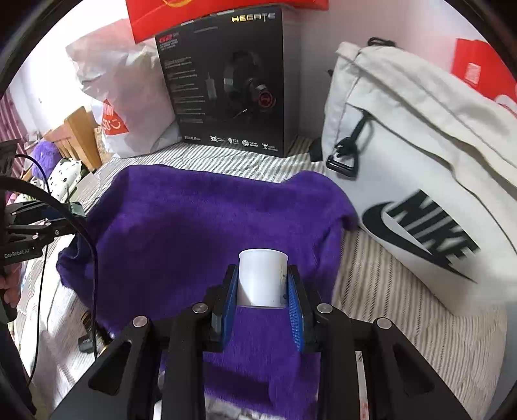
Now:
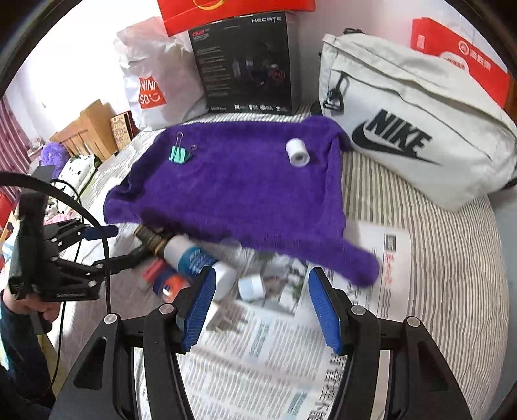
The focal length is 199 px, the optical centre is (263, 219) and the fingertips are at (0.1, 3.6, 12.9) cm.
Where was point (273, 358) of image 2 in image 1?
out of view
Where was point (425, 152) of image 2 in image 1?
[462, 266]
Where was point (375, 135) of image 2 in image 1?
[398, 225]
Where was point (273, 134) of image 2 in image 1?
[248, 199]
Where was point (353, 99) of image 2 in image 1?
[375, 161]
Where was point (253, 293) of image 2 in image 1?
out of view
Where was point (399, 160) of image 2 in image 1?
[422, 263]
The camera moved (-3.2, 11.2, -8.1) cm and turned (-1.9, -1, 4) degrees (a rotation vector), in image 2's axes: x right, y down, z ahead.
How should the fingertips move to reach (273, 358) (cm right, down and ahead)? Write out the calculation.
Match in image 1: out of view, so can't triangulate
Depth ≈ 14.7 cm
Right of the camera ≈ 0.9 cm
Down from the camera ≈ 12.5 cm
Offset = (right, down, depth) - fingertips = (0.9, 12.5, 14.7) - (0.1, 3.6, 12.9) = (0.8, 8.9, 1.8) cm
Would closing now pinch that exact spot? no
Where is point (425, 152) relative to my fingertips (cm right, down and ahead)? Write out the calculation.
Match in image 1: (462, 266)
Lens distortion: too large to triangulate
Depth ≈ 18.7 cm
Right of the camera ≈ 21.6 cm
Down from the camera ≈ -8.9 cm
Offset = (right, down, depth) - fingertips = (21.6, -8.9, 18.7) - (0.1, 3.6, 12.9) = (21.5, -12.5, 5.8) cm
Would closing now pinch that exact spot? no
